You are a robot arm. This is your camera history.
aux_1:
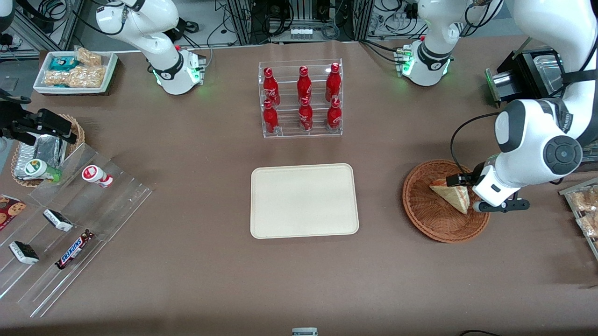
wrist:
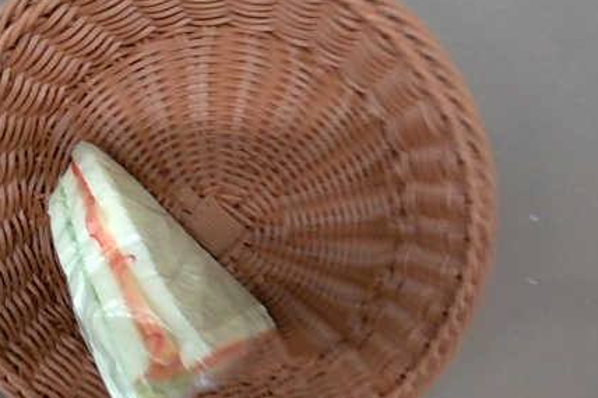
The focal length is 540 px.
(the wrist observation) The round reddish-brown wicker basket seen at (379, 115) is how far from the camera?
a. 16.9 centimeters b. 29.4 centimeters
b

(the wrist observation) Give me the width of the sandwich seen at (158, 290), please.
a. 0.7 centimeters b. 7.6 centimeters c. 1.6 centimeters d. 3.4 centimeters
b

